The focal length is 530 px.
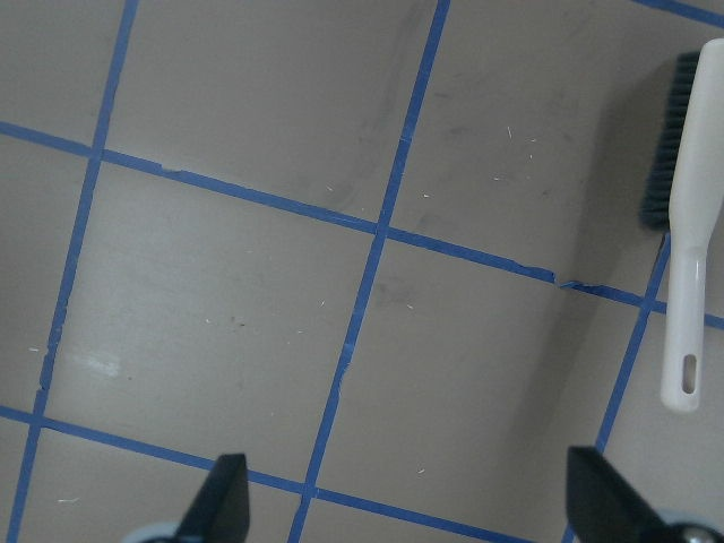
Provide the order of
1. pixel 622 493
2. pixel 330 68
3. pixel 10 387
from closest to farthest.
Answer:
pixel 622 493
pixel 330 68
pixel 10 387

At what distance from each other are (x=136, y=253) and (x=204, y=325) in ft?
0.27

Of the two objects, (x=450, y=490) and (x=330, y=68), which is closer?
(x=330, y=68)

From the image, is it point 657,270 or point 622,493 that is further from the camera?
point 657,270

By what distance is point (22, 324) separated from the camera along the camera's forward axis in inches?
17.61

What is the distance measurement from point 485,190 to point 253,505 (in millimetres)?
341

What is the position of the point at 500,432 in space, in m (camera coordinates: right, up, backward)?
(0.120, -0.140, -0.461)

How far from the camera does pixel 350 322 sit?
449mm

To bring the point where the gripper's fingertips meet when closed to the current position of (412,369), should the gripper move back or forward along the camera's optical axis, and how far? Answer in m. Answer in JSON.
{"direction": "forward", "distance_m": 0.294}

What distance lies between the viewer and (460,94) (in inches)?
16.89

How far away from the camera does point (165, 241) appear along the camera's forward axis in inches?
17.33

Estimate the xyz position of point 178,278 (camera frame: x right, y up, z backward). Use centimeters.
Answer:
(-15.7, -0.5, -44.4)

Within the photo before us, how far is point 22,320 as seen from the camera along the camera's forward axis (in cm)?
44.7

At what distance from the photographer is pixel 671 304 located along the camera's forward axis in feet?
1.27

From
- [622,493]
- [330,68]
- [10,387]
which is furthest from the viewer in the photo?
[10,387]

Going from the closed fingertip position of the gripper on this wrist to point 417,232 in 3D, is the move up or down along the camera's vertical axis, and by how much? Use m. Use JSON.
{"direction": "up", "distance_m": 0.092}

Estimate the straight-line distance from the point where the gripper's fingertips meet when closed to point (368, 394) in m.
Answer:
0.30

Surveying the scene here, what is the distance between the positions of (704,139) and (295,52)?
1.040ft

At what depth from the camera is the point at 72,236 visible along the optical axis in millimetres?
439

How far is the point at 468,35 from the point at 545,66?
0.07 metres

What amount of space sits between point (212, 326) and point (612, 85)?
1.275 feet

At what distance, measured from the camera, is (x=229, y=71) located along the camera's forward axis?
426 millimetres

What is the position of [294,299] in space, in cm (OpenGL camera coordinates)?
(-5.8, -2.2, -44.6)

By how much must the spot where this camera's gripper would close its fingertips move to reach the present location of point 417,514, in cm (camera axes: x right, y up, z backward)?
(3.7, -15.8, -30.9)

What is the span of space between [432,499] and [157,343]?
0.28 m

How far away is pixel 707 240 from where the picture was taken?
1.271ft
